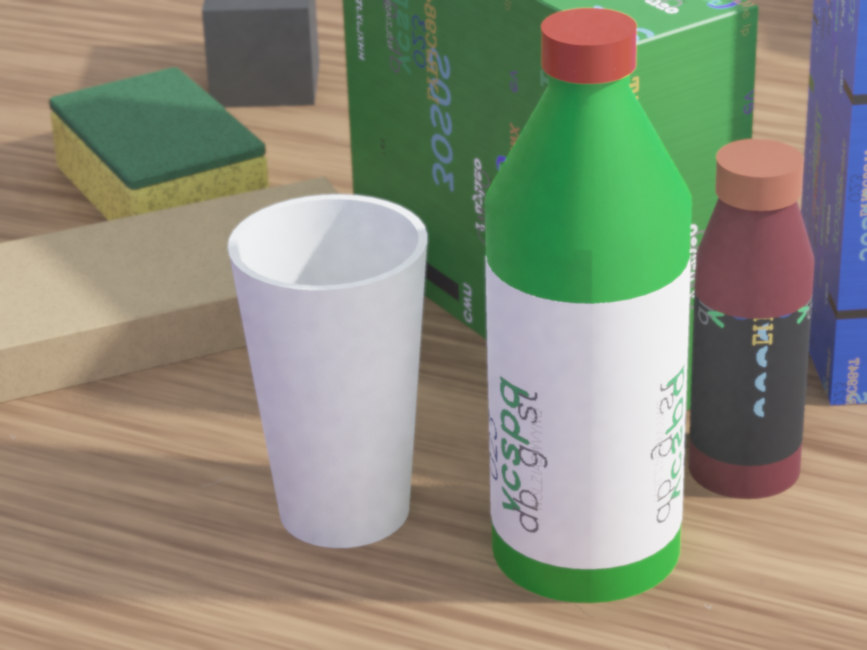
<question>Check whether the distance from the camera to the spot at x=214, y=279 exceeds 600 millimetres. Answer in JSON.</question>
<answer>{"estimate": true}</answer>
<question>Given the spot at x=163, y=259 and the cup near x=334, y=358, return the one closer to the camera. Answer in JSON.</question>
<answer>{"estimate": "cup near x=334, y=358"}</answer>
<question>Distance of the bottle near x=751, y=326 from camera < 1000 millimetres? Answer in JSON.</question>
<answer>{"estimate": true}</answer>
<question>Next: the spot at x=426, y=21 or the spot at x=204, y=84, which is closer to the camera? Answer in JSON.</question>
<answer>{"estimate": "spot at x=426, y=21"}</answer>
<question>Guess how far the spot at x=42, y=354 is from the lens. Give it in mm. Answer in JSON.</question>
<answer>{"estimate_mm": 887}</answer>
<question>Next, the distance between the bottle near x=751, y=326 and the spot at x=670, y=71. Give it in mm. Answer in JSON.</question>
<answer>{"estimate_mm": 96}</answer>
